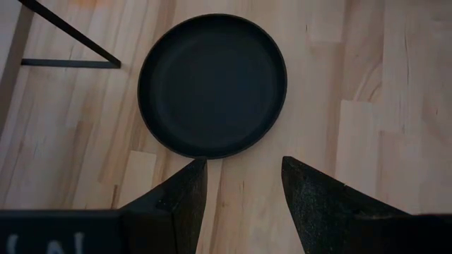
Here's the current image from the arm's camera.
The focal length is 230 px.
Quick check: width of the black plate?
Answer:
194 millimetres
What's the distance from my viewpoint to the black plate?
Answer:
314 millimetres
